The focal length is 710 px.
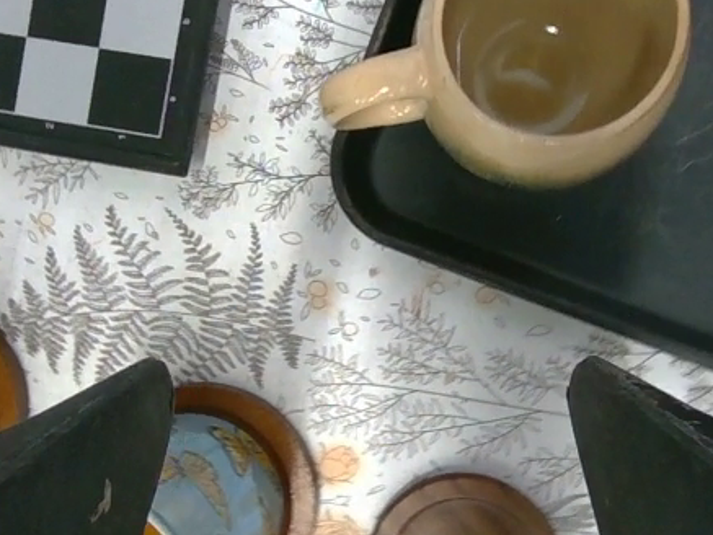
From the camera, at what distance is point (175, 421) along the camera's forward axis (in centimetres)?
30.9

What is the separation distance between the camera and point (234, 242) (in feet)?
1.115

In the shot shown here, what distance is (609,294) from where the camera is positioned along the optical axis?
317 mm

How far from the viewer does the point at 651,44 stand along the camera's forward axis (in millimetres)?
251

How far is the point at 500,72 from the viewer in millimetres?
316

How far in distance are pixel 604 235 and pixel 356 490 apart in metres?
0.165

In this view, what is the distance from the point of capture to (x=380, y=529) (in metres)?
0.325

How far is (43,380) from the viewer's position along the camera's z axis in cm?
35.1

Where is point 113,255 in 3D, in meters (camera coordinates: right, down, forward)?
(-0.118, -0.006, 0.347)

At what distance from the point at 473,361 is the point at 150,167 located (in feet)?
0.566

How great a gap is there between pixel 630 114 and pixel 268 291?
0.593 feet

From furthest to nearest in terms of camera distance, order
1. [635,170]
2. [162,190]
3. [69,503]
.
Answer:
[162,190]
[635,170]
[69,503]

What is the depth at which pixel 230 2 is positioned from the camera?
1.116ft

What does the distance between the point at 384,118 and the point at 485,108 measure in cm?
7.4

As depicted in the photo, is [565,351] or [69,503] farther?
[565,351]

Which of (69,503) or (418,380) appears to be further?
(418,380)

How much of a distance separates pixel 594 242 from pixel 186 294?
0.634 ft

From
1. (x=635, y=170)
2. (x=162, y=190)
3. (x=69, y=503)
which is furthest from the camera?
(x=162, y=190)

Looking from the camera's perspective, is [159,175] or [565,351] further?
[159,175]

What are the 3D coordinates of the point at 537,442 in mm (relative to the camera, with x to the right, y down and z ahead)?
(84, 81, 322)

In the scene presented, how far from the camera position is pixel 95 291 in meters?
0.348

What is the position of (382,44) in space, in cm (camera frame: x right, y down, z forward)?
(1.2, -9.7, 31.0)

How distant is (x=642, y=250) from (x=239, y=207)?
0.188 m
